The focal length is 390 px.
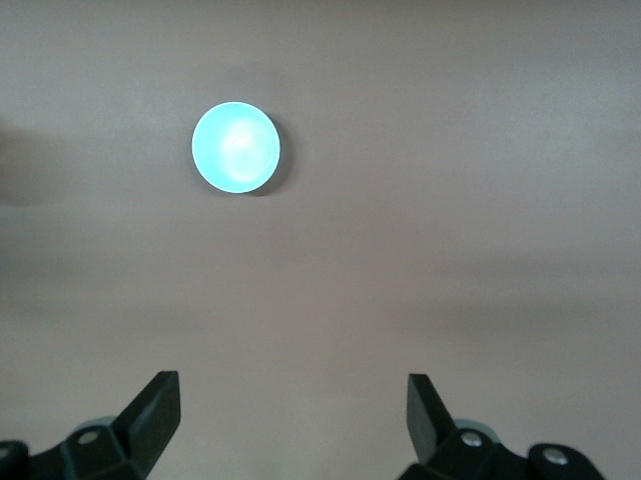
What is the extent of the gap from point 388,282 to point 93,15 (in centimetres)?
56.7

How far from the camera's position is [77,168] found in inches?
22.65

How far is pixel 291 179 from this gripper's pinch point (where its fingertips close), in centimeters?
43.1

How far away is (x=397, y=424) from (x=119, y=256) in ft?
1.689

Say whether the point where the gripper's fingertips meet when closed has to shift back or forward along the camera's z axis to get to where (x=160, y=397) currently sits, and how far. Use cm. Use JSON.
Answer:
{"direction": "back", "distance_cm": 3.2}

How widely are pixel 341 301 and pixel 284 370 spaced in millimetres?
146

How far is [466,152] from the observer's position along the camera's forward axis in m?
0.549

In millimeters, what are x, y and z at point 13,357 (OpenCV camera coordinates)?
(-509, 191, 632)

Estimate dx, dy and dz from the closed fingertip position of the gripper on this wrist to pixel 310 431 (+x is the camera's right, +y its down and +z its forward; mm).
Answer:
(-9, 253, 471)

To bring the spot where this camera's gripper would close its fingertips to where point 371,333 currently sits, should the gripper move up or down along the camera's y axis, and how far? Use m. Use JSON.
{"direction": "down", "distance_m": 0.083}

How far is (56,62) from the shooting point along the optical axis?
1.804 feet

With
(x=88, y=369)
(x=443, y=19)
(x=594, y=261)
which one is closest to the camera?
(x=443, y=19)

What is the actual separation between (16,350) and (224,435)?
0.369 meters

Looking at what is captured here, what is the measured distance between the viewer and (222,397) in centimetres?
63.0

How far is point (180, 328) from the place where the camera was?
613 millimetres

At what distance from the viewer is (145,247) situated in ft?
1.943

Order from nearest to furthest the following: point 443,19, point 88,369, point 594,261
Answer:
point 443,19 < point 594,261 < point 88,369

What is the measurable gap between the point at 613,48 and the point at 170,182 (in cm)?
64.4

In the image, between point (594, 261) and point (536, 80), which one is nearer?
point (536, 80)

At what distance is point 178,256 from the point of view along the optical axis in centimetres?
59.2

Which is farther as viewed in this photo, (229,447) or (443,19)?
(229,447)

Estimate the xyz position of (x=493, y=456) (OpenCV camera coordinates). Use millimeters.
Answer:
(44, 55, 99)

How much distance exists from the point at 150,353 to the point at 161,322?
0.058m

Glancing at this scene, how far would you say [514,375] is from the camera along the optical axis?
23.73 inches

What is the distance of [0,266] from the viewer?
23.85 inches

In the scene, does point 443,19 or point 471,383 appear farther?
point 471,383

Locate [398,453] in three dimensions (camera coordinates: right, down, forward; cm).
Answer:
(12.4, 35.0, 63.5)
